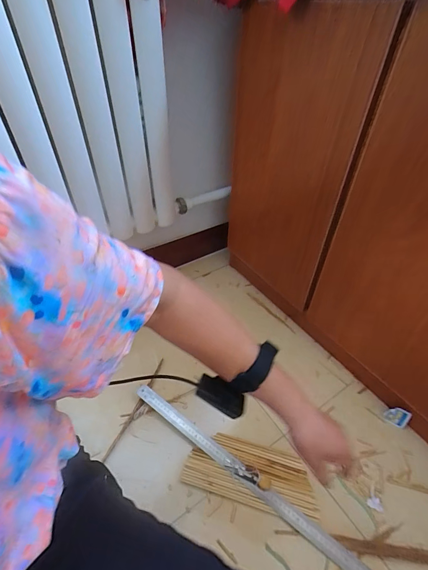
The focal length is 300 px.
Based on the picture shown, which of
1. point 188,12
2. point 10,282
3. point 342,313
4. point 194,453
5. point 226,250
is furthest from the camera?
point 226,250

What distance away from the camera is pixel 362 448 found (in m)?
0.70

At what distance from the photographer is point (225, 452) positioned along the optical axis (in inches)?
26.06

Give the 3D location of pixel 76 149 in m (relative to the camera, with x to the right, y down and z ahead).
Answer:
(-0.286, -0.281, 0.622)

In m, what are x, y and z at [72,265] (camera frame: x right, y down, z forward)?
(-0.098, -0.013, 0.206)

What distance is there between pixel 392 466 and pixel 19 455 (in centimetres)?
75.0

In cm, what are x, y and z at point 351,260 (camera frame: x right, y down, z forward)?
(33.3, -5.9, 72.3)

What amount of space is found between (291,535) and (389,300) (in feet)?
1.67

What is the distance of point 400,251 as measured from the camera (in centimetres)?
60.5

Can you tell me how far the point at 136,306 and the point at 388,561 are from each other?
2.245 feet

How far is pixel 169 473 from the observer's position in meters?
0.65

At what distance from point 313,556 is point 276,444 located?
7.80 inches

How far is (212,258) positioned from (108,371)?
0.88 meters

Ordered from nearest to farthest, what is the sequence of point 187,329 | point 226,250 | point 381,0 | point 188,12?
point 187,329, point 381,0, point 188,12, point 226,250

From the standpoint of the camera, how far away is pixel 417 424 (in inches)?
27.40

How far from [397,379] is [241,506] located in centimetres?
43.4

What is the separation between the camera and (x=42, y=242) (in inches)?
7.21

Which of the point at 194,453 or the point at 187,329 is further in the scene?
the point at 194,453

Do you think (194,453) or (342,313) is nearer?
(194,453)

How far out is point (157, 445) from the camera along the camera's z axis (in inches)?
27.00

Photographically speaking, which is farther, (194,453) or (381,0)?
(194,453)

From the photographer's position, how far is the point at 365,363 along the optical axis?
731 mm

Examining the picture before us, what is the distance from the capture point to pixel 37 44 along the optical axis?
48.8cm
